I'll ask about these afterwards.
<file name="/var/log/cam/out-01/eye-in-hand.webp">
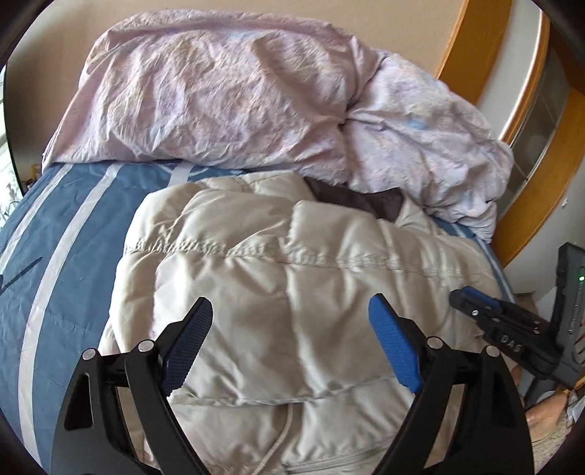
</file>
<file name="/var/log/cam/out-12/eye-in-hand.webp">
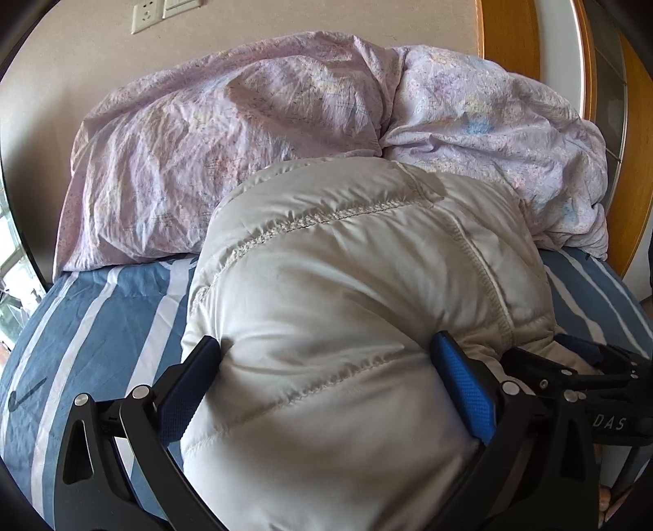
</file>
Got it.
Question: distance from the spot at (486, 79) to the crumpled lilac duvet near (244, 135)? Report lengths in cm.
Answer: 32 cm.

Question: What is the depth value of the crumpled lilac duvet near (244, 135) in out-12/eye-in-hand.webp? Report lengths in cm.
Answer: 23 cm.

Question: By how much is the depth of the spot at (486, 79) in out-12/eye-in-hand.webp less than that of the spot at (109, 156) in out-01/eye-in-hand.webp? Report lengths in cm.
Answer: 4 cm.

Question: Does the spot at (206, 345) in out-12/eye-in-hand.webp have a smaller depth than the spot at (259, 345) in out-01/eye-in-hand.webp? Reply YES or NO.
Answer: YES.

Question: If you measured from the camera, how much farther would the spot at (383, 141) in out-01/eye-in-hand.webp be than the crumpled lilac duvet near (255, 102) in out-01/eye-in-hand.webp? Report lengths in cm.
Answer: 9 cm.

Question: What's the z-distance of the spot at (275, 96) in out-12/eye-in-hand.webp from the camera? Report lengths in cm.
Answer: 25 cm.

